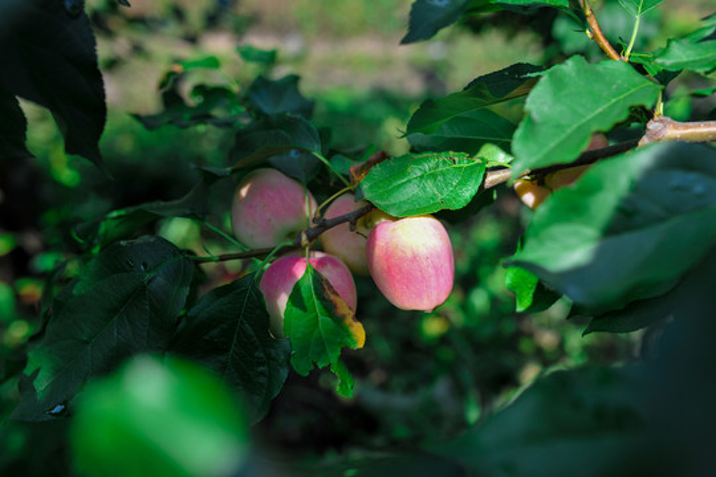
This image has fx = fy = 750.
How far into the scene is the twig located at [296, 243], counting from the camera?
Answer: 49 cm
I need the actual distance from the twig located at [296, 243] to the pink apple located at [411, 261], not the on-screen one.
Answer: 8 cm
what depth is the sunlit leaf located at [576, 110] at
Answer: 36 cm
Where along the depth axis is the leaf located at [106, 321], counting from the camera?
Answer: 46 cm
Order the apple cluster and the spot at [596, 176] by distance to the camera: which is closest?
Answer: The spot at [596, 176]
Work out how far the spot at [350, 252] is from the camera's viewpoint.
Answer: 52 cm
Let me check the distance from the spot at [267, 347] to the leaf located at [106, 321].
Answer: 10 cm
